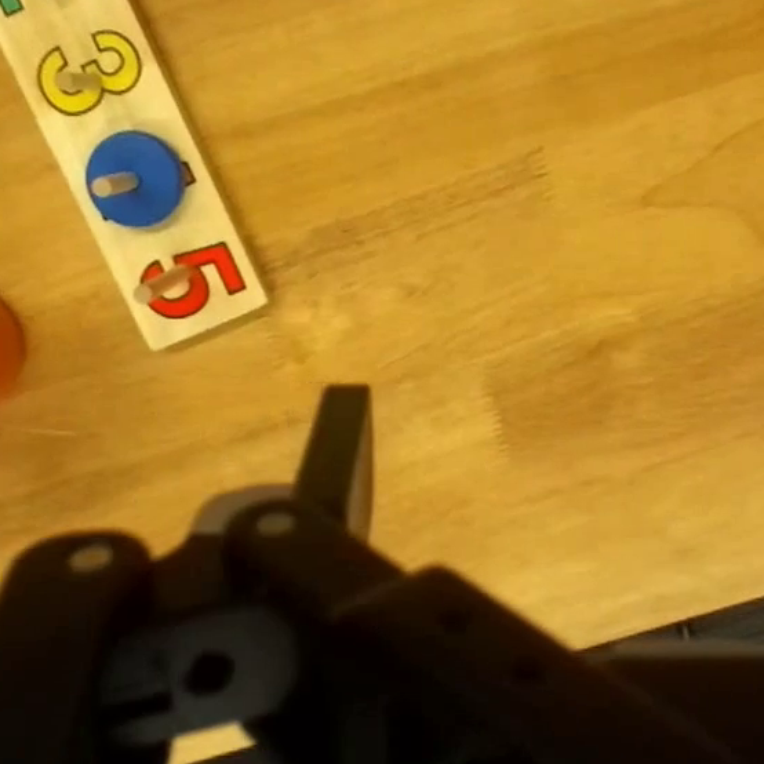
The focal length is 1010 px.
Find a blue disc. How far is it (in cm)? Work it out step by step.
Position in the image: (131, 152)
Edges: (135, 131), (135, 226)
Size in pixels = 226 - 131 = 95 px
Real size: about 3.8 cm
Depth = focal length * real size / size in pixels = 1010 * 3.8 / 95 = 40.4 cm
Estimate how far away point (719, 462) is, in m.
0.443
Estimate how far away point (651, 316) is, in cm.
43.1
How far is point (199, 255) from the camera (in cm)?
41.7
